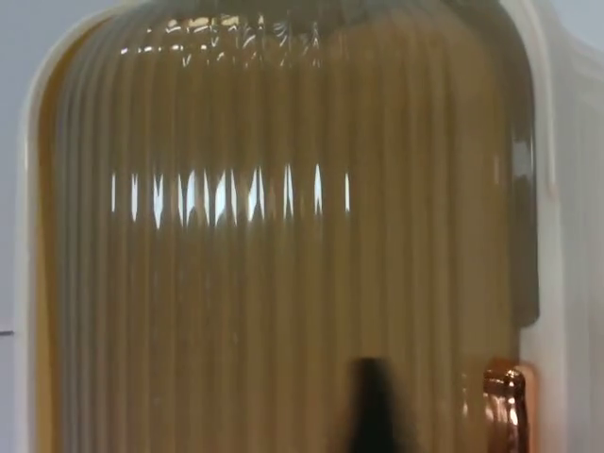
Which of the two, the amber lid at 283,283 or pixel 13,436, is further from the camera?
Pixel 13,436

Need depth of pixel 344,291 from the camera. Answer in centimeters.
15.8 cm

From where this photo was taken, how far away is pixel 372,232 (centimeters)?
15.9 cm

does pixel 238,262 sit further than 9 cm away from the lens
Yep

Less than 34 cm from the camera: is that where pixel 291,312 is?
Yep

